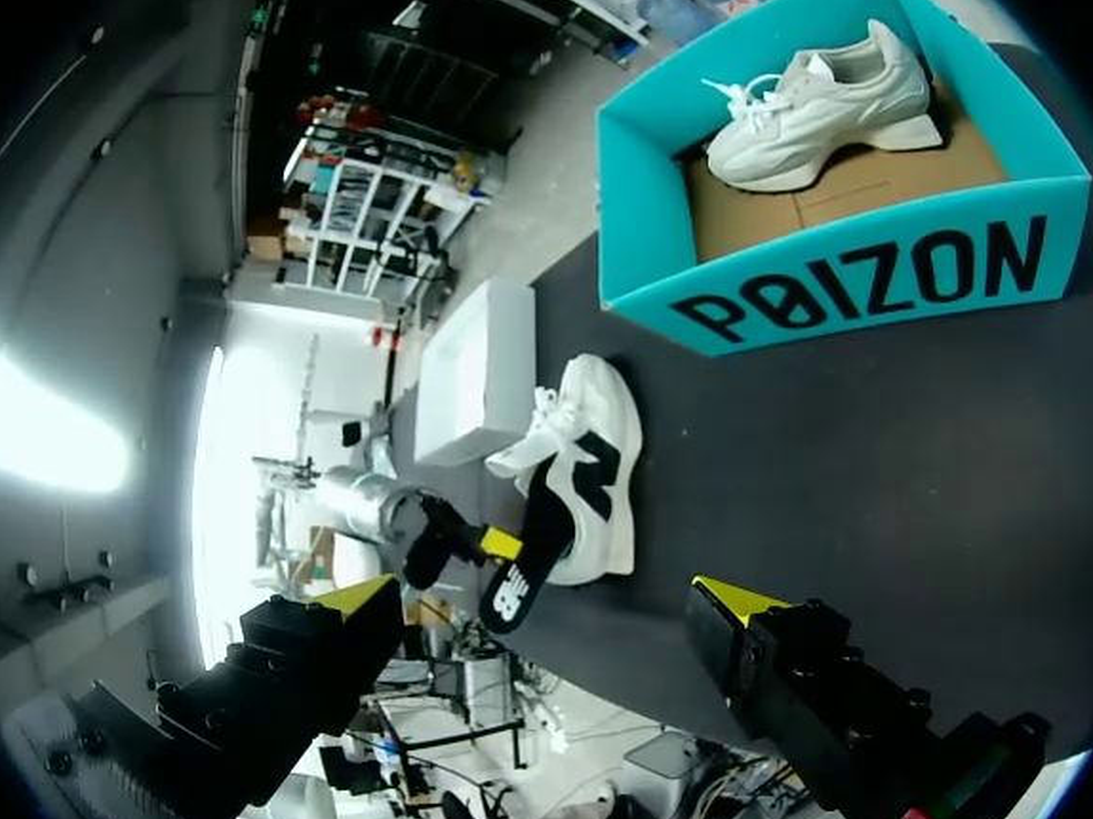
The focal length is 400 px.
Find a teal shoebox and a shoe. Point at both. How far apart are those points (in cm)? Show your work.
Teal shoebox: at (814, 250), depth ≈ 18.3 cm
Shoe: at (585, 435), depth ≈ 47.1 cm
Offset across the image ≈ 15.7 cm
Depth offset = 47.1 − 18.3 = 28.8 cm
Total distance = √(offset across the image² + depth offset²) = √(15.7² + 28.8²) = 32.8 cm
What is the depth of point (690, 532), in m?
0.407
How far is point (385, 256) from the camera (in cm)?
378.1
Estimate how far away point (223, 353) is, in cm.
362.3
